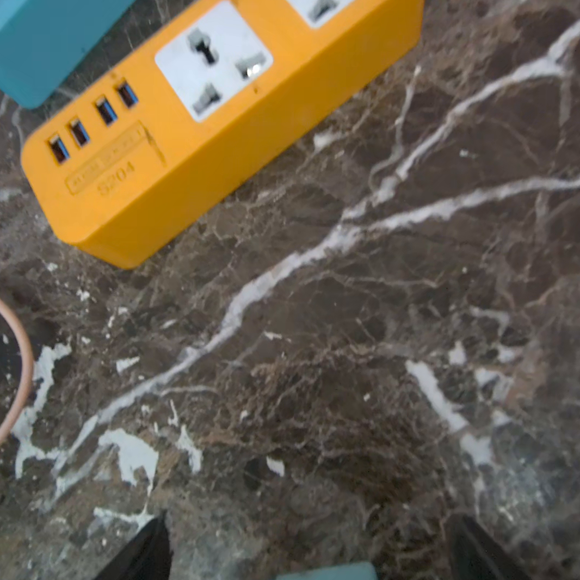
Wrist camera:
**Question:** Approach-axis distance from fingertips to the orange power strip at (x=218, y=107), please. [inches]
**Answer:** 3in more.

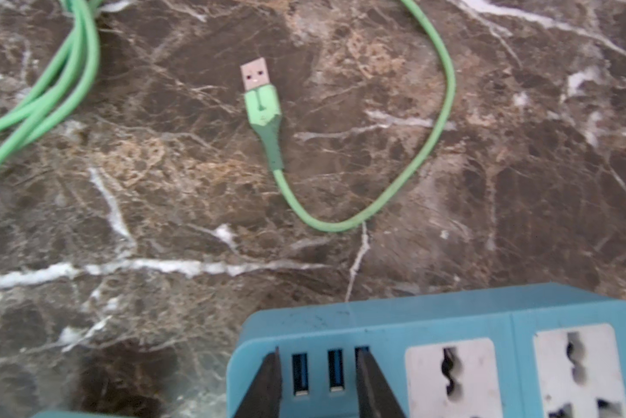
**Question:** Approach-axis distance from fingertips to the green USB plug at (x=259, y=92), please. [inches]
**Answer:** 3in more.

